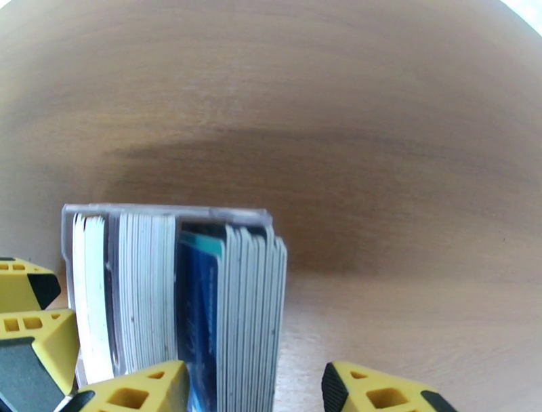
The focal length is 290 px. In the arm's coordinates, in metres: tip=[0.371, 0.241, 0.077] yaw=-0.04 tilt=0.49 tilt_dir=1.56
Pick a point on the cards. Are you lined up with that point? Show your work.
Cards: at (247, 299)
Spot straight below the gripper: (273, 366)
Gap right in the picture ~ -0.007 m
Gap up in the picture ~ 0.028 m
Picture right, in the arm's axes = (cos(yaw), sin(yaw)) = (cos(-0.04), sin(-0.04)) = (0.999, -0.040)
Picture up, in the arm's axes = (-sin(yaw), cos(yaw)) = (0.040, 0.999)
Move = gap right * picture right + gap up * picture up = -0.007 * (0.999, -0.040) + 0.028 * (0.040, 0.999) = (-0.006, 0.028) m
New position = tip + move = (0.371, 0.241) + (-0.006, 0.028) = (0.365, 0.269) m
Distance to move = sqrt((-0.006)**2 + 0.028**2) = 0.029 m
Lined up (within 0.02 m)? 0.029 >= 0.02, so no
